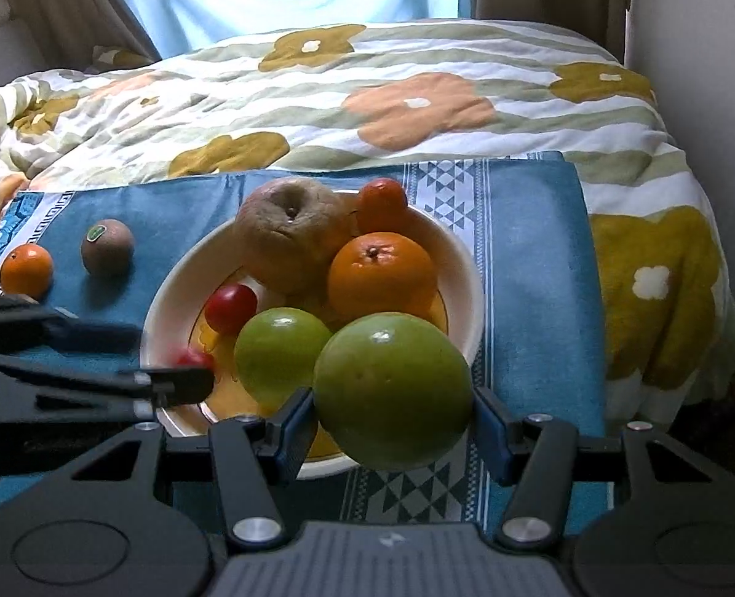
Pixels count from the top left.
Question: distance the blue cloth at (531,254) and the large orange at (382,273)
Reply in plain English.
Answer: About 0.116 meters apart.

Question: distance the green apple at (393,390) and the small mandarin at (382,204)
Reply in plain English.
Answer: About 0.176 meters apart.

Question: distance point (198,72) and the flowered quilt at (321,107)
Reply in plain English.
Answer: About 0.536 meters apart.

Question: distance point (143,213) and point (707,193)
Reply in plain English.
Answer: About 1.031 meters apart.

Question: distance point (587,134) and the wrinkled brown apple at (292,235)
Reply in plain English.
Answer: About 0.629 meters apart.

